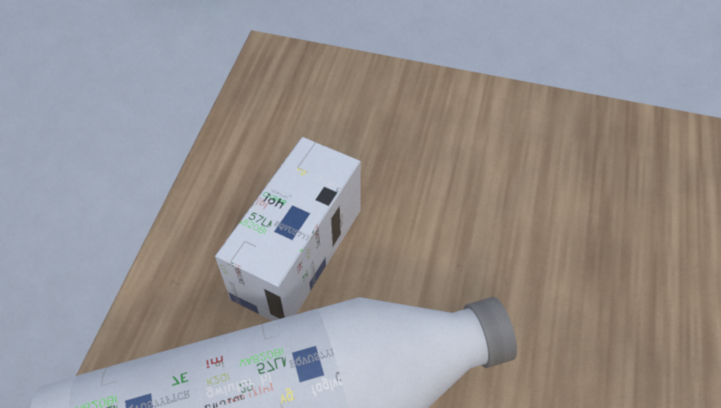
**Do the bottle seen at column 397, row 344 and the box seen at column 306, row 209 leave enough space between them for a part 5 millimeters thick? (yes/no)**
Yes

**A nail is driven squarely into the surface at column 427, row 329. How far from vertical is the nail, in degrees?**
25

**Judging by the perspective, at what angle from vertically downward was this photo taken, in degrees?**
34

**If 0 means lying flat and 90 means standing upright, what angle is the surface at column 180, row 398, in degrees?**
1

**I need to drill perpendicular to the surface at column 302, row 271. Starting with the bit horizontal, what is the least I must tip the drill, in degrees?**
0

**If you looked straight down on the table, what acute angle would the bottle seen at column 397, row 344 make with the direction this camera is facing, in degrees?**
73

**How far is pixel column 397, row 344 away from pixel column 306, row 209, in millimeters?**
85

